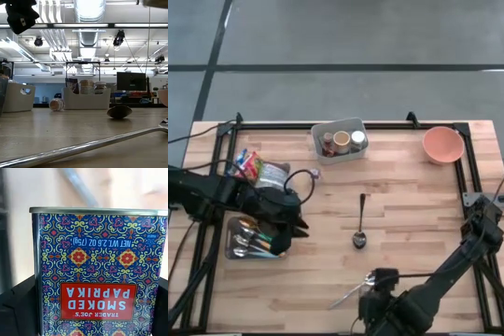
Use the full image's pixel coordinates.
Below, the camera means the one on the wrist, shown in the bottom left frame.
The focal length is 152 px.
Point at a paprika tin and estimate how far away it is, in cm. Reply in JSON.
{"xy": [99, 269], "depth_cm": 6.8}
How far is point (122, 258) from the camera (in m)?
0.067
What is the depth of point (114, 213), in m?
0.062
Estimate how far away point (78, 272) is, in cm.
6.9
